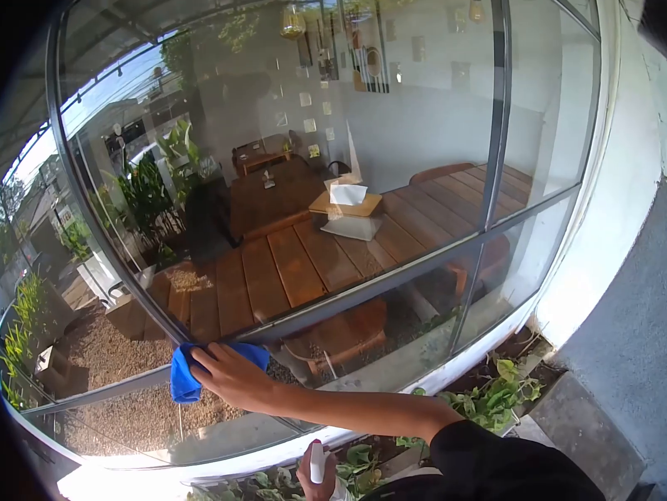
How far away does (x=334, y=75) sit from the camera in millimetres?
2403

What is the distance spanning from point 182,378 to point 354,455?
3.151ft

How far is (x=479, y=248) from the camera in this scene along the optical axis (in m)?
0.501

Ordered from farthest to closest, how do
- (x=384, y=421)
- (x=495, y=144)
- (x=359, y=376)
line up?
(x=359, y=376), (x=495, y=144), (x=384, y=421)

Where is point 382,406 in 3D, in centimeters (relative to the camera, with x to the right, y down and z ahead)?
(6.0, 21.1, 29.5)

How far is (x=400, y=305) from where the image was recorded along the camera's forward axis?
1.799 metres

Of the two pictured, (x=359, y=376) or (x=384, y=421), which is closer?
(x=384, y=421)

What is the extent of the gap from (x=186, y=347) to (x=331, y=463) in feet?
1.141

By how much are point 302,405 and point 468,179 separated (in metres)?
1.047

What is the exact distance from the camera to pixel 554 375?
100.7 cm

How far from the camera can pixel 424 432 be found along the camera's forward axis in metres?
0.273

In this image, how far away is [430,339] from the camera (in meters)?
0.918

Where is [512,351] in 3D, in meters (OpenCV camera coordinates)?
(1.022, 0.596, 1.138)

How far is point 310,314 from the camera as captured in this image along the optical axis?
41.2 cm

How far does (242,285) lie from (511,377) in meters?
1.232

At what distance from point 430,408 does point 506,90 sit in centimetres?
50.9

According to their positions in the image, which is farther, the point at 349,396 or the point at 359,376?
the point at 359,376

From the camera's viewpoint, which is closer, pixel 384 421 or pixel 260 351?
pixel 384 421

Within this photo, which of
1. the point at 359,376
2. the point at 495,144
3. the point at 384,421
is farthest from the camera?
the point at 359,376

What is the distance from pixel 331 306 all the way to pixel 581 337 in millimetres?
1401

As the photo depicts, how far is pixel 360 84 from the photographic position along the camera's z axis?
6.576 feet

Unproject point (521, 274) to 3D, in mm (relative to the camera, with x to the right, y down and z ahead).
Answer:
(932, 119, 1024)

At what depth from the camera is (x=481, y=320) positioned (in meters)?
1.206
